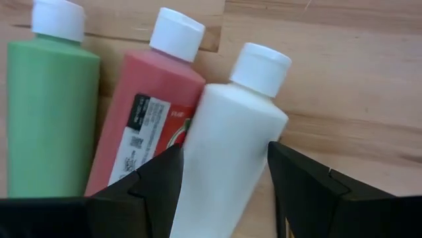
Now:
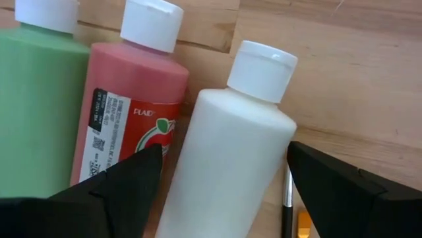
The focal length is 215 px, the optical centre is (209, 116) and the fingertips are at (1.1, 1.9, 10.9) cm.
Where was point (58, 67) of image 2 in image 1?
[75, 72]
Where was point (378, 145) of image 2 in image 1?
[354, 124]
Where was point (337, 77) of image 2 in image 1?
[312, 67]
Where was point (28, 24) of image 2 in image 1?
[43, 34]
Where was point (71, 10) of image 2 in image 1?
[80, 23]
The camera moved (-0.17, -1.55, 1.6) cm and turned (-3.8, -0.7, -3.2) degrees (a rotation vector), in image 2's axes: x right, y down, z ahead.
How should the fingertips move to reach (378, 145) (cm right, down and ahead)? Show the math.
Match in image 1: (354, 124)
Lens distortion: small
With the camera's turn undone = (354, 124) rotated by (3.8, 0.7, 3.2) degrees = (357, 118)
Shift in y = 118 - 145 = -27 px
Pixels from centre = 118 - 116 = 2 px
Depth = (focal length · move down - pixels from centre · move ahead) / shift = (215 · (-1.55) - 2 · 1.6) / (-27) = (-333.25 - 3.2) / (-27) = -336.45 / (-27) = 12.5 cm
Right of the camera ≈ 10.0 cm
Down from the camera ≈ 1.7 cm
From the fingertips = (right, down, depth) - fingertips = (10.0, 1.7, 12.5) - (1.1, 1.9, 10.9) = (8.9, -0.2, 1.6) cm
Would the fingertips close on that exact spot? no
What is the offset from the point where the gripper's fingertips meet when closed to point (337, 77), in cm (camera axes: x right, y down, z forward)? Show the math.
Match in image 1: (312, 67)
Lens distortion: small
With the camera's turn undone = (312, 67) rotated by (3.8, 0.7, 3.2) degrees = (320, 57)
Shift in y = 57 - 77 = -20 px
Pixels from centre = 57 - 116 = -59 px
Depth = (focal length · move down - pixels from centre · move ahead) / shift = (215 · (-1.55) - (-59) · 1.6) / (-20) = (-333.25 - (-94.4)) / (-20) = -238.85 / (-20) = 11.9 cm
Right of the camera = (x - centre x) · depth / focal length = (337 - 209) · 11.9 / 215 = 7.1 cm
Down from the camera = (y - centre y) · depth / focal length = (77 - 116) · 11.9 / 215 = -2.2 cm
From the fingertips = (right, down, depth) - fingertips = (7.1, -2.2, 11.9) - (1.1, 1.9, 10.9) = (6.0, -4.1, 1.0) cm
Would the fingertips close on that exact spot? no
